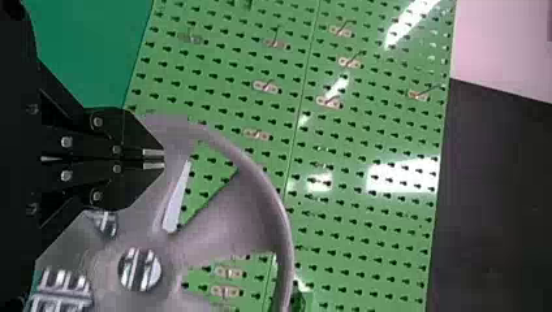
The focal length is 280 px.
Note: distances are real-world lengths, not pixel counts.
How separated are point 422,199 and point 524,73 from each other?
77.9cm

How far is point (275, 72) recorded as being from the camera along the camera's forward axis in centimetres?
86.9

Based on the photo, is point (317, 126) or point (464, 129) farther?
point (464, 129)

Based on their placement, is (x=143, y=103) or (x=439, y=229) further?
(x=439, y=229)

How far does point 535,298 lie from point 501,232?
253mm

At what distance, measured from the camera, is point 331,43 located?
91.2 cm

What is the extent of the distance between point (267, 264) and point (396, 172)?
0.491 meters

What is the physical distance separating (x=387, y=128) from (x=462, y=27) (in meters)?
0.643

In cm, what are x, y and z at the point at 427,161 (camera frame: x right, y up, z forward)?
(49.7, -1.3, 91.2)

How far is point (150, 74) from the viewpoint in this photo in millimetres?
810

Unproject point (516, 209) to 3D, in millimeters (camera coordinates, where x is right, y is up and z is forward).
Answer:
(874, -189, 1009)

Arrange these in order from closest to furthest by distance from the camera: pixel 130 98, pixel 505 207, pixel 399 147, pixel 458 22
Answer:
pixel 130 98
pixel 399 147
pixel 505 207
pixel 458 22

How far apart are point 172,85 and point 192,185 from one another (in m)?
0.298

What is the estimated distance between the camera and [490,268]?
0.972 m

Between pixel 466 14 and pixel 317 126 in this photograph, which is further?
pixel 466 14

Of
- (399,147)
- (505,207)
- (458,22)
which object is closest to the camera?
(399,147)

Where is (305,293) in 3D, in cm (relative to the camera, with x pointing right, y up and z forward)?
(8.4, -38.0, 78.4)

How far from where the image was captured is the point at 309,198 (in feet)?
2.798

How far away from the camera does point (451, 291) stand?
3.080ft

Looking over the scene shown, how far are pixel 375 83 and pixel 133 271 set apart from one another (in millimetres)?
861

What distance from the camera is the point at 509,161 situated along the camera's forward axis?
1.024 m

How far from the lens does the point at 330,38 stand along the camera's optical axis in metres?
0.913

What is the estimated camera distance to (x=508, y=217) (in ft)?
3.286
